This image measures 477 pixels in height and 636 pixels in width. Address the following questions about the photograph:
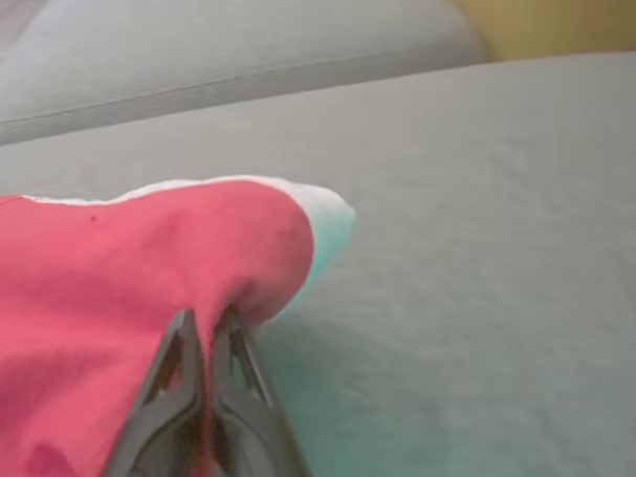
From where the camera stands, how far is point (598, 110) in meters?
0.307

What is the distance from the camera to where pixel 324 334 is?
6.93 inches

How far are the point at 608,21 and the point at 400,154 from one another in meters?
0.320

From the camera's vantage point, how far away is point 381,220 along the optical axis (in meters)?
0.226

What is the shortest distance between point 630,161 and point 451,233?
0.098 metres

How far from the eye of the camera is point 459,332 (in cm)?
17.8

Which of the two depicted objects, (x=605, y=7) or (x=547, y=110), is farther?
(x=605, y=7)

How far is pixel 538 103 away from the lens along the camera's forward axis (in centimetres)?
31.5

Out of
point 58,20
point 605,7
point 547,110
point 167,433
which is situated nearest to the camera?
point 167,433

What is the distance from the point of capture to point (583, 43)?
0.505 m

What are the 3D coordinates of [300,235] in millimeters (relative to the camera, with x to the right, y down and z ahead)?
(-4, -1, 123)

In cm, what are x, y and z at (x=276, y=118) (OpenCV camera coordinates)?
(-2.6, -7.1, 31.8)

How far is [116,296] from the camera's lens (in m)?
0.112

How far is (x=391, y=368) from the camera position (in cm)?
16.6

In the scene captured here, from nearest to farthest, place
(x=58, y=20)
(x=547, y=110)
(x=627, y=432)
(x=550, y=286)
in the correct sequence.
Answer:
(x=627, y=432), (x=550, y=286), (x=547, y=110), (x=58, y=20)

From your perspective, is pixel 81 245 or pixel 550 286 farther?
pixel 550 286

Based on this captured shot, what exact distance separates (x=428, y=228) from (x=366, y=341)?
6.5 cm

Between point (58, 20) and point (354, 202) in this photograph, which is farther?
point (58, 20)

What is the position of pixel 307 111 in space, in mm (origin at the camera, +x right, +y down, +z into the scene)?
(-8, -75, 323)

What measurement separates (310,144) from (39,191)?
0.149m

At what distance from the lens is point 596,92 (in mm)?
326

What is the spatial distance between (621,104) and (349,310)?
0.215 metres

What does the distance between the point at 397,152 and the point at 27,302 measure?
199 millimetres
